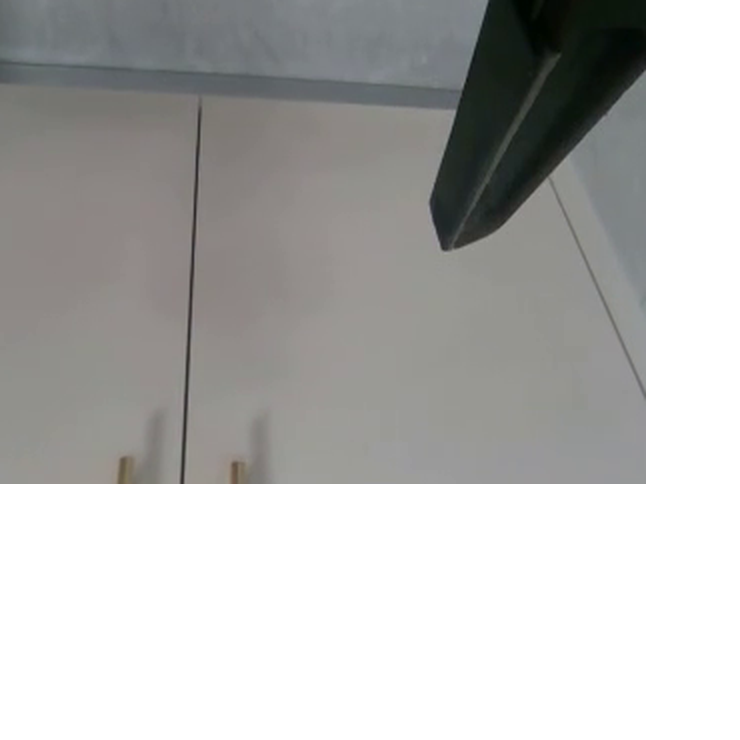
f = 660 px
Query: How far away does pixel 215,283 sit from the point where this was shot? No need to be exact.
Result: 24 in
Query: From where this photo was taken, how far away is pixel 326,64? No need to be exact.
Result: 35 in
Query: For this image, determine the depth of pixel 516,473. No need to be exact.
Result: 21 in
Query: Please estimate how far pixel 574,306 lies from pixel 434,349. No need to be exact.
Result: 6 in
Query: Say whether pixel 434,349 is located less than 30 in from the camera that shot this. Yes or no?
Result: Yes
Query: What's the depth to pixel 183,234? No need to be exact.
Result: 25 in
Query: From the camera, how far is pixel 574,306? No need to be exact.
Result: 26 in
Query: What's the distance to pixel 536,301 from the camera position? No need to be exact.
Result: 26 in
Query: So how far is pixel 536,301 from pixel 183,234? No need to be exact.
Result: 14 in
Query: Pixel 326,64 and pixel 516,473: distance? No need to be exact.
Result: 22 in
